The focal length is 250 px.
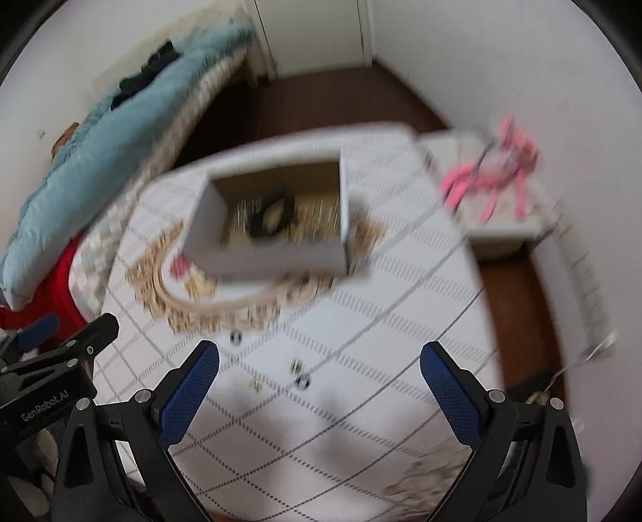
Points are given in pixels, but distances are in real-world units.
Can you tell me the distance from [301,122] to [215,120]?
2.409 ft

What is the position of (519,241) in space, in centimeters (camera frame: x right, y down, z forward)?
(60.0, -9.5, 56.0)

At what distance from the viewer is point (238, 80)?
5.229 feet

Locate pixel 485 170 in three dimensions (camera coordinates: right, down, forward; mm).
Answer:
(490, -301, 562)

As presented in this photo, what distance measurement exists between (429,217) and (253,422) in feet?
1.028

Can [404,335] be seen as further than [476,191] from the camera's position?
No

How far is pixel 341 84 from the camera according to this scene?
55.50 inches

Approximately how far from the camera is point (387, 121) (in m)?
1.112

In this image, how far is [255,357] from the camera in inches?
9.61

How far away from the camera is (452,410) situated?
0.237 ft

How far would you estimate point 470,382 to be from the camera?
0.232ft

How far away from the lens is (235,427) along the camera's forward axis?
0.695 feet

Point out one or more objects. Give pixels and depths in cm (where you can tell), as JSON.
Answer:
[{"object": "patterned tablecloth", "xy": [361, 321], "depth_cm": 24.5}, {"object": "white box", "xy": [269, 225]}]

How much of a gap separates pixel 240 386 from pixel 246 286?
0.116 meters

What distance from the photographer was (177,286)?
0.300m

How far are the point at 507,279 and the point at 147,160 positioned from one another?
1137 millimetres

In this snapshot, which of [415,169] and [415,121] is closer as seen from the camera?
[415,169]

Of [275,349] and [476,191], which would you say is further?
[476,191]
